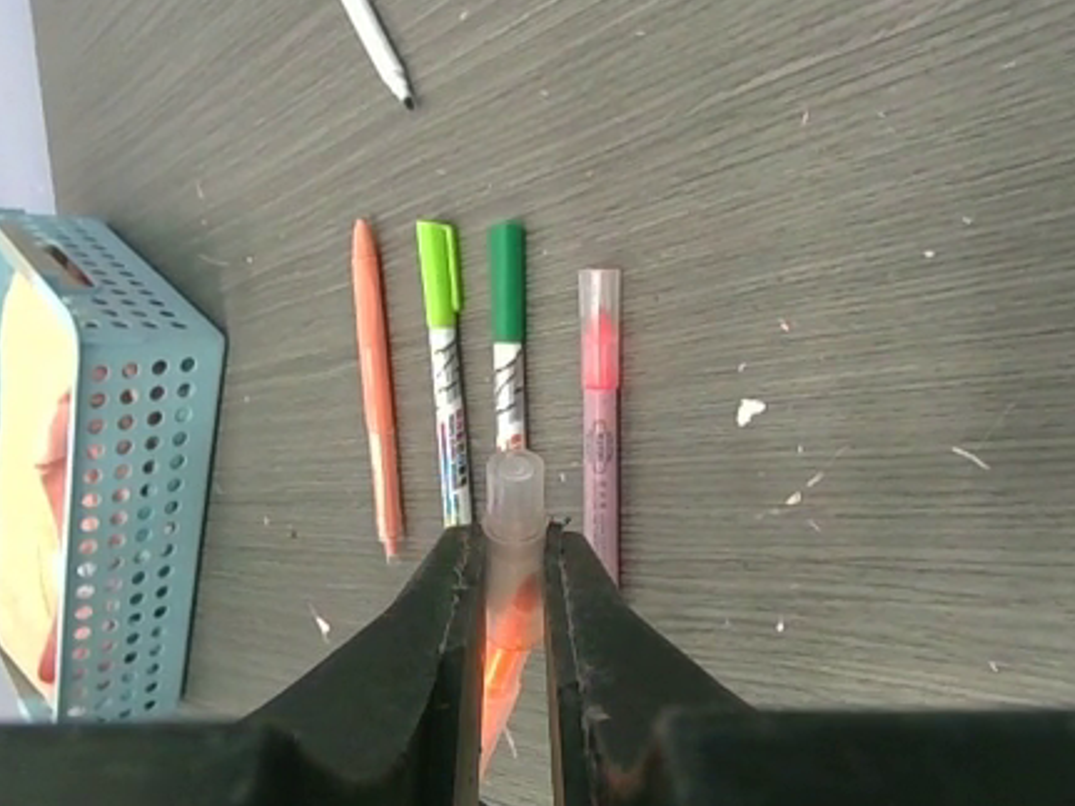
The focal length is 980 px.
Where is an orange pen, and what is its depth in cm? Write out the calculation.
Pixel: (367, 265)
Edge pixels: (361, 220), (392, 558)
Apparent span = √((392 − 361)² + (558 − 220)²) = 339 px
Actual span ≈ 14.3 cm
Distance = focal length × actual span / apparent span = 980 × 14.3 / 339 = 41.3 cm
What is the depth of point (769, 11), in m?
0.264
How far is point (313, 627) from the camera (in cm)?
49.0
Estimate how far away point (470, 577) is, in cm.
11.9
